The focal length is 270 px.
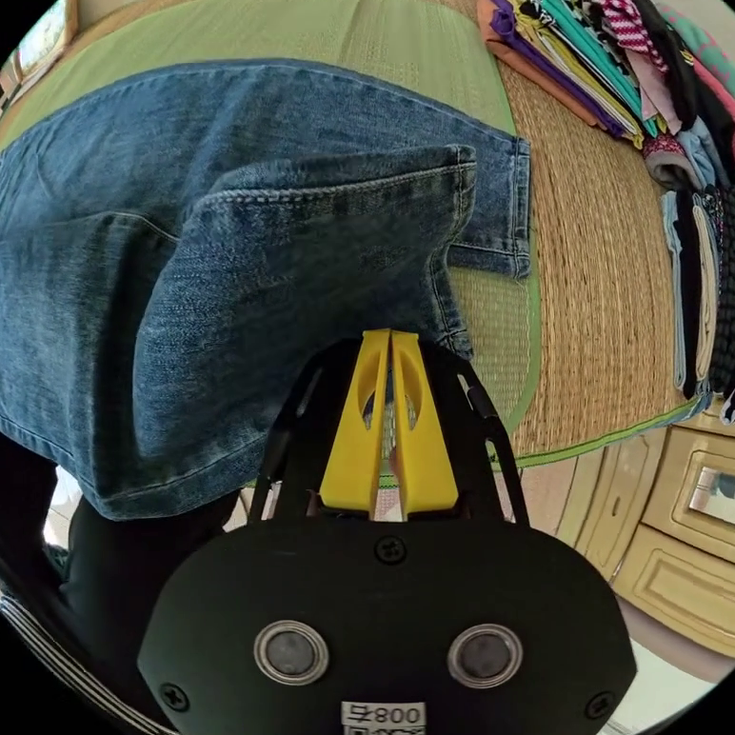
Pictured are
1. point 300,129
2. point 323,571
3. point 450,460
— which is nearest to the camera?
point 323,571

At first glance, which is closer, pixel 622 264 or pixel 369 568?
pixel 369 568

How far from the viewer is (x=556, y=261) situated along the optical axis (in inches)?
8.92

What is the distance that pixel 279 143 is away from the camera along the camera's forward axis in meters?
0.178

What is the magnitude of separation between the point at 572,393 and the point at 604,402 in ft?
0.234

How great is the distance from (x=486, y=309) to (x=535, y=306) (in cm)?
6.3

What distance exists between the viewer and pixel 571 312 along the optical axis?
0.758ft

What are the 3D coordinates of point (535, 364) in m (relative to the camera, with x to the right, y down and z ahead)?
(0.160, -0.001, 0.224)

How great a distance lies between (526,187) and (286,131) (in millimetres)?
251

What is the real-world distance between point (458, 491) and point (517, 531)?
19 millimetres

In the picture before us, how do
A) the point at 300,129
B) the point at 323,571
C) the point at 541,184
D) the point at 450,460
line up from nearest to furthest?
the point at 323,571
the point at 450,460
the point at 300,129
the point at 541,184

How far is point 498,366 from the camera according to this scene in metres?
0.217

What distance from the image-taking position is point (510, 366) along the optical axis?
219 mm

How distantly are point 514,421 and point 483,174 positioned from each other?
24.3 centimetres

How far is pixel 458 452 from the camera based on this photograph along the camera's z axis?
7.1 cm

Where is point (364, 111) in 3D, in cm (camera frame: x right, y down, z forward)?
(-0.9, -24.5, 18.6)

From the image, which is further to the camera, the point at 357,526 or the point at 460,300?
the point at 460,300

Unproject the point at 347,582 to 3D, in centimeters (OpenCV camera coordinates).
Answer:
(-0.5, 4.2, 4.3)

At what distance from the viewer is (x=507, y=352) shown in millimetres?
218

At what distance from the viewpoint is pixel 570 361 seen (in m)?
0.232

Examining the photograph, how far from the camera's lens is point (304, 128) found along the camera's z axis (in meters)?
0.180

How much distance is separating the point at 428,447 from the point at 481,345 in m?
0.166
